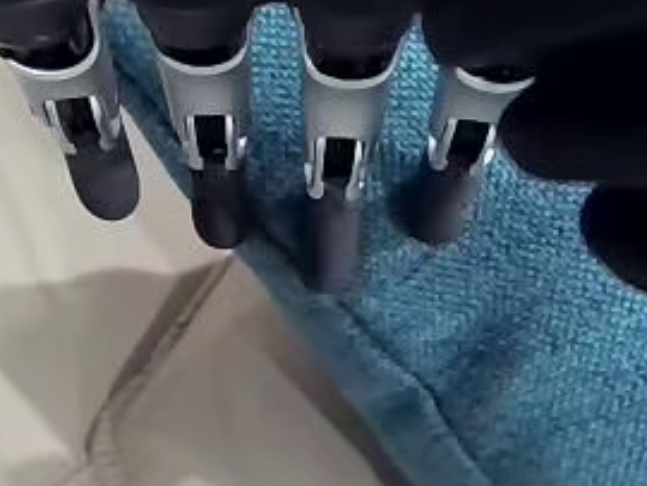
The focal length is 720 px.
<question>Say whether point x=463, y=250 sits closer to the lens than point x=221, y=108 does.</question>
<answer>no</answer>
<question>Which of point x=382, y=314 and point x=228, y=156 is at the front, depth-wise? Reply in plain English.</question>
<answer>Checking point x=382, y=314 against point x=228, y=156, the one with less depth is point x=228, y=156.</answer>
<question>How far is point x=463, y=250 from point x=439, y=269? Reply in plain English.</question>
<answer>Point x=463, y=250 and point x=439, y=269 sit about 0.7 cm from each other.</answer>
<question>Measure the straight-line distance from point x=310, y=99 to point x=228, y=156. Reply in plain English.</question>
<answer>The segment joining point x=310, y=99 and point x=228, y=156 has a length of 2.2 cm.</answer>
<question>For this image, determine the depth of point x=439, y=269. Reply in plain English.</question>
<answer>Point x=439, y=269 sits 16.4 cm from the camera.</answer>
<question>Of point x=310, y=254 and point x=310, y=99, which has the smaller depth? Reply in plain English.</question>
<answer>When point x=310, y=254 and point x=310, y=99 are compared by distance to the camera, the closer is point x=310, y=99.</answer>
